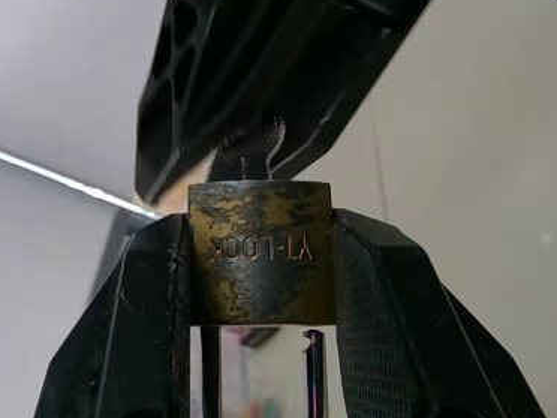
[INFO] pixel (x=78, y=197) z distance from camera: 88.1cm.
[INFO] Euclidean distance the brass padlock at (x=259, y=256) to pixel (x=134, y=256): 2.3cm.
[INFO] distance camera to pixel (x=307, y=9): 9.5cm.
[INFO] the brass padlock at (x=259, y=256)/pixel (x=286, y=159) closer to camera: The brass padlock at (x=259, y=256).
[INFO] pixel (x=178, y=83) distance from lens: 10.0cm.
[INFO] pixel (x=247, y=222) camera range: 9.6cm.
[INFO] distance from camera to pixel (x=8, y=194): 84.1cm.
